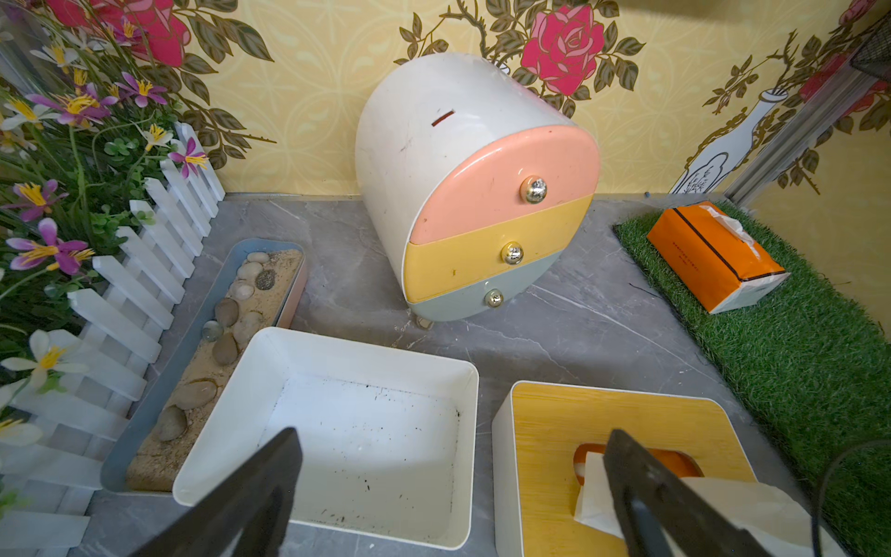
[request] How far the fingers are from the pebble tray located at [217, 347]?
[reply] roughly 34.0 cm
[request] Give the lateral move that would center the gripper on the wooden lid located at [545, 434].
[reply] right: 8.5 cm
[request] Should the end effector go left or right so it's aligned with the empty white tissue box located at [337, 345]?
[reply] left
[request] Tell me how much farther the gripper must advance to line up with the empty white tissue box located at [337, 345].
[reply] roughly 17.3 cm
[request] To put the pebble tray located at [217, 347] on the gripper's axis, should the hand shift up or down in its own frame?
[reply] down
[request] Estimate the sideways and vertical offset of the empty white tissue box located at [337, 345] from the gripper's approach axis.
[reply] left: 10.6 cm; down: 10.7 cm
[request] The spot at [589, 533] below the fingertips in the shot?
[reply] yes
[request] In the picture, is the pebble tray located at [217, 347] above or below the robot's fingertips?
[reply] above
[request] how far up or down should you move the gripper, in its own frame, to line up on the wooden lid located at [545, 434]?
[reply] down: 15.6 cm
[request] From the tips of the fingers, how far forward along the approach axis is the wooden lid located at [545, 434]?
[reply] roughly 12.0 cm
